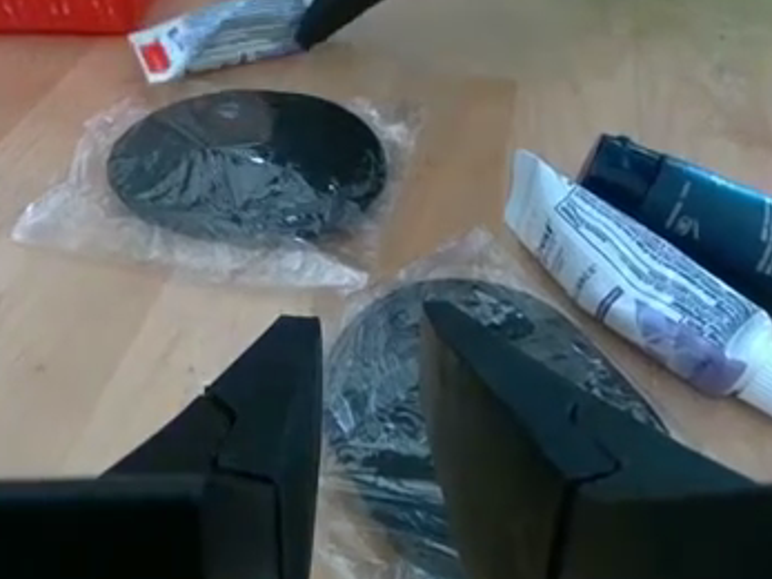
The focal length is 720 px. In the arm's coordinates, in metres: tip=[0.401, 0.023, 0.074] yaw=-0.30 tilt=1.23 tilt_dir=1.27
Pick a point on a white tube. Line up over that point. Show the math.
White tube: pixel (648, 295)
Going straight down, the gripper lands at: (350, 558)
Offset right in the picture ≈ 0.081 m
Offset up in the picture ≈ 0.056 m
Picture right, in the arm's axes = (cos(yaw), sin(yaw)) = (cos(-0.30), sin(-0.30)) = (0.955, -0.296)
Picture up, in the arm's axes = (-sin(yaw), cos(yaw)) = (0.296, 0.955)
Move = offset right × picture right + offset up × picture up = 0.081 × (0.955, -0.296) + 0.056 × (0.296, 0.955) = (0.094, 0.030) m
Goal = tip + move = (0.401, 0.023) + (0.094, 0.030) = (0.495, 0.053) m
Distance to move = √(0.094² + 0.030²) = 0.099 m
Lined up to begin with (within 0.02 m)? 0.099 ≥ 0.02, so no
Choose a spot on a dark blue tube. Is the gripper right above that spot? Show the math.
Dark blue tube: pixel (770, 248)
Going straight down, the gripper lands at: (350, 558)
Offset right in the picture ≈ 0.120 m
Offset up in the picture ≈ 0.072 m
Picture right, in the arm's axes = (cos(yaw), sin(yaw)) = (cos(-0.30), sin(-0.30)) = (0.955, -0.296)
Picture up, in the arm's axes = (-sin(yaw), cos(yaw)) = (0.296, 0.955)
Move = offset right × picture right + offset up × picture up = 0.120 × (0.955, -0.296) + 0.072 × (0.296, 0.955) = (0.136, 0.033) m
Goal = tip + move = (0.401, 0.023) + (0.136, 0.033) = (0.537, 0.056) m
Distance to move = √(0.136² + 0.033²) = 0.140 m
Lined up (within 0.02 m)? 0.140 ≥ 0.02, so no
